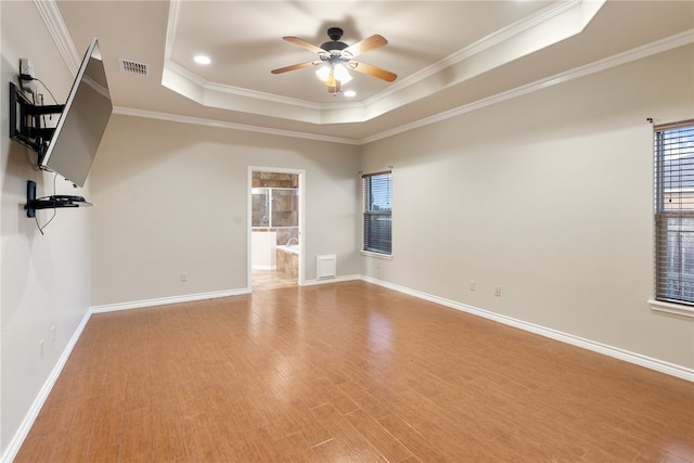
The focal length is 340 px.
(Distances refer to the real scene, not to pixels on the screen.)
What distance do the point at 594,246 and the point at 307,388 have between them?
9.82ft

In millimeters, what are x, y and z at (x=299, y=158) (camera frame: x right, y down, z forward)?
(-845, -1302, 6148)

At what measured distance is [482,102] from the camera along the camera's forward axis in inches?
172

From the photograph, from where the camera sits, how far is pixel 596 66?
10.7 ft

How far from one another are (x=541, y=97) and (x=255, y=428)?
4.15 m

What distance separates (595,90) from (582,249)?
1.55m

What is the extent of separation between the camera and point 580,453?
192cm

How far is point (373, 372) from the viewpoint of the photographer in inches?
114

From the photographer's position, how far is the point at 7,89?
5.99 ft

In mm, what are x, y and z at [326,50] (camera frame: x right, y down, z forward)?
(-192, -1731, 3281)

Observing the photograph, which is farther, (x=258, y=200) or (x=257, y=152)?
(x=258, y=200)

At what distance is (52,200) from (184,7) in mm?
1876

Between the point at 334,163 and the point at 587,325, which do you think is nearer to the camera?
the point at 587,325

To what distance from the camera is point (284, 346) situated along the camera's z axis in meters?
3.45

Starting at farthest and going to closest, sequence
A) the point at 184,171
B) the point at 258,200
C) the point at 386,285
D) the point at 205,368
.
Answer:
the point at 258,200 > the point at 386,285 > the point at 184,171 > the point at 205,368

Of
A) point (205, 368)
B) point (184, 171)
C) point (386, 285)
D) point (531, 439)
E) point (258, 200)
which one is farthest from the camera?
point (258, 200)

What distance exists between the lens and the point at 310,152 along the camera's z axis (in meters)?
6.27

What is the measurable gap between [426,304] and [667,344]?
8.70ft

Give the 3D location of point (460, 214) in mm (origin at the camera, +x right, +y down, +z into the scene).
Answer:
(1572, -241, 4762)

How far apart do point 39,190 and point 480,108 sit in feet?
14.9

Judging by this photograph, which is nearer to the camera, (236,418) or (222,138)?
(236,418)

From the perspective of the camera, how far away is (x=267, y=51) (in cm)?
362

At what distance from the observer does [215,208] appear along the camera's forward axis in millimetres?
5375
